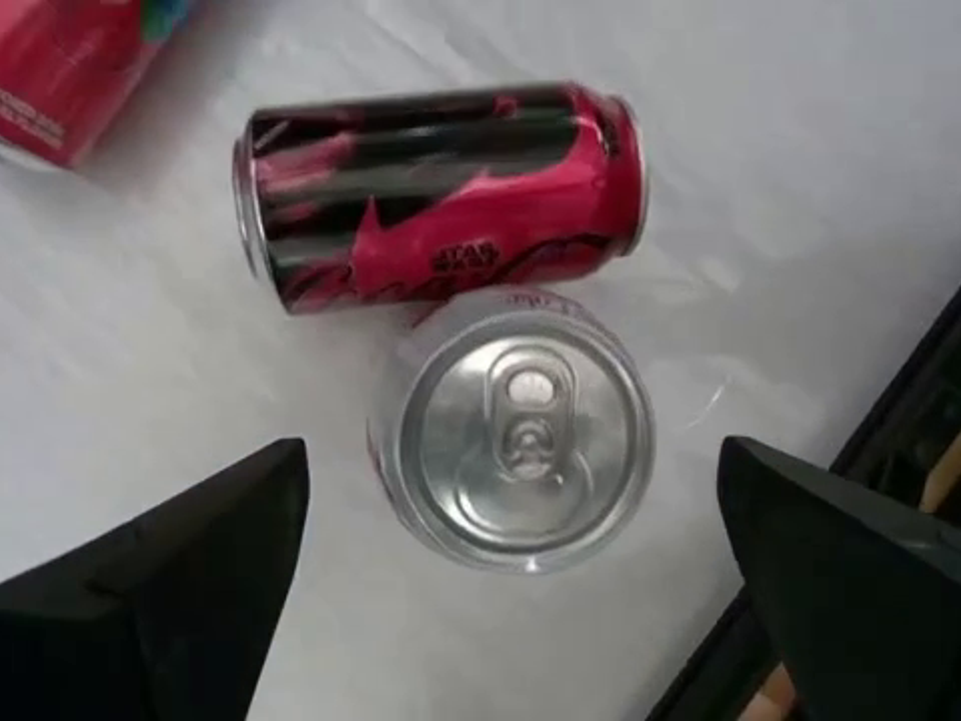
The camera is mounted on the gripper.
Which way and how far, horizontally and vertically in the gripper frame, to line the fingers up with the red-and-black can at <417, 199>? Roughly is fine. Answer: 2 cm left, 3 cm up.
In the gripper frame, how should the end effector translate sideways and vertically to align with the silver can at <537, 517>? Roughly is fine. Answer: 1 cm right, 3 cm down.
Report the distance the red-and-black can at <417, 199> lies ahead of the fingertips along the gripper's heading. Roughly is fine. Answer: 9 cm.
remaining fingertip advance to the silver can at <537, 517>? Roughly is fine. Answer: 3 cm.
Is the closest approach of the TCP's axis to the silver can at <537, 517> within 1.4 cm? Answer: No.
